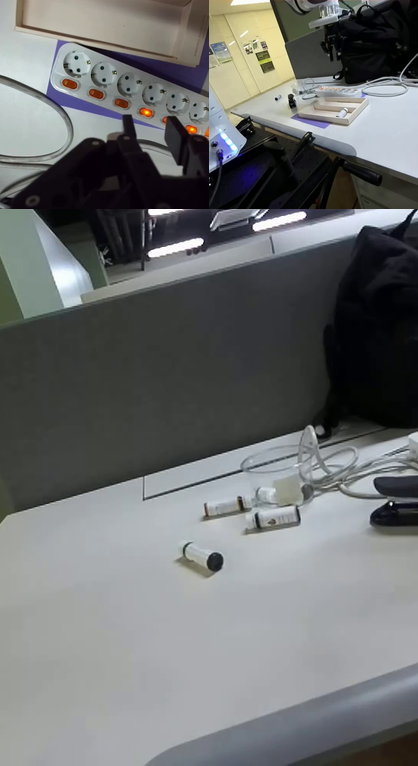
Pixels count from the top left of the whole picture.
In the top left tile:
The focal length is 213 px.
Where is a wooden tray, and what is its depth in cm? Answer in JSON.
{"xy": [193, 34], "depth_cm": 33.0}
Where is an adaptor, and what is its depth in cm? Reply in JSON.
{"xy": [138, 97], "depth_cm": 33.1}
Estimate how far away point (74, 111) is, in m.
0.366
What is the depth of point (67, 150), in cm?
38.0
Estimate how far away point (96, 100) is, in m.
0.327
